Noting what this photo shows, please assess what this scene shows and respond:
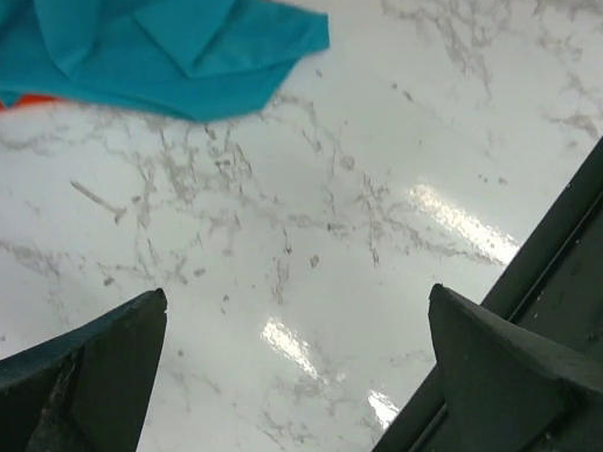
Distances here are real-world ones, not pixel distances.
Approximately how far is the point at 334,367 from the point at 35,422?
0.35m

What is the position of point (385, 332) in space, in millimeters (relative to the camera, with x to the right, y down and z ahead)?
(74, 94, 401)

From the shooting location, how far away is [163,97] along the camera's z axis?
40.7 centimetres

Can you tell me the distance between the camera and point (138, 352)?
0.12 m

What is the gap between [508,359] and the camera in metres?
0.09

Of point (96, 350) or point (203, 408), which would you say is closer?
point (96, 350)

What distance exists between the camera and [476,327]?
109 mm

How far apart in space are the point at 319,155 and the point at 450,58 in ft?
0.48

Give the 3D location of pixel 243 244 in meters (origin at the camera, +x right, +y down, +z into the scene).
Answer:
(-0.052, 0.017, 0.414)

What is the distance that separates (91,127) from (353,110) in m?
0.24

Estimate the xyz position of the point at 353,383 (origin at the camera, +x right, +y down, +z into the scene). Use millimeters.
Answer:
(46, 139, 399)

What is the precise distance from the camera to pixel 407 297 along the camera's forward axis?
1.320ft

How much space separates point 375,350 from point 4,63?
42.6 cm

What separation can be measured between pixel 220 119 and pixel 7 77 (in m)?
0.20

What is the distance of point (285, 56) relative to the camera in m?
0.41

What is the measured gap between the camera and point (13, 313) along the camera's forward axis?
0.42 metres

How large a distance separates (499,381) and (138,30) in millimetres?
428

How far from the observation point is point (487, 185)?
406 mm

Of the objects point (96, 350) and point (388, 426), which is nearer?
point (96, 350)

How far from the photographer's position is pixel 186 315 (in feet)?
1.35
